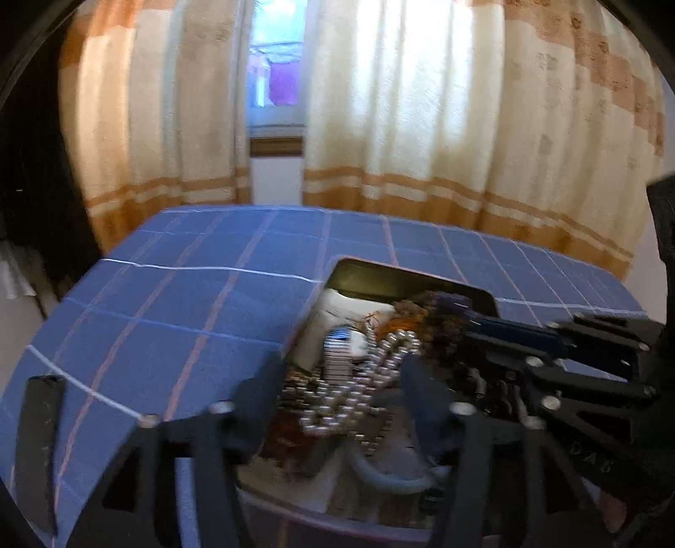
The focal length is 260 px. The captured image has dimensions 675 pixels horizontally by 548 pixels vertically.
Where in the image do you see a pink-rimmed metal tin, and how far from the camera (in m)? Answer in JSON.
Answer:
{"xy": [422, 282], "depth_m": 0.225}

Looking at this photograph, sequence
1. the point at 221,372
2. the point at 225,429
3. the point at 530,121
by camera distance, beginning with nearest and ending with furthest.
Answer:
the point at 225,429
the point at 221,372
the point at 530,121

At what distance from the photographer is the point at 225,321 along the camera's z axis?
8.39 inches

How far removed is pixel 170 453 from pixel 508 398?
170 millimetres

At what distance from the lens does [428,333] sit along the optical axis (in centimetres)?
17.3

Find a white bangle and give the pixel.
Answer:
[379, 476]

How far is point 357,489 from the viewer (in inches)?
4.65

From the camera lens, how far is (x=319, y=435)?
12.5cm

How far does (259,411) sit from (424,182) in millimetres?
743

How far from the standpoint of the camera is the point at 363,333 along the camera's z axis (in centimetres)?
19.9

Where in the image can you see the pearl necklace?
(362, 379)

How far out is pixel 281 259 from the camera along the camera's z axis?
0.297 meters

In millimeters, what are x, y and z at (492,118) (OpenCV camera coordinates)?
(436, -495, 526)

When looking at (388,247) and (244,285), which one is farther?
(388,247)

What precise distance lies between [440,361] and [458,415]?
106 millimetres

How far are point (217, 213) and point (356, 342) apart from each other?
354mm

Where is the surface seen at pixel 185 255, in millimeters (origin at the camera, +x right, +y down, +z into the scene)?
(-201, -47, 293)

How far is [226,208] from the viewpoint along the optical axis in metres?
0.422

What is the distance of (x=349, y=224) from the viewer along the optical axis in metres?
0.386

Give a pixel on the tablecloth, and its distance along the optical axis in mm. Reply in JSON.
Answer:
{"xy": [190, 304], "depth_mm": 225}
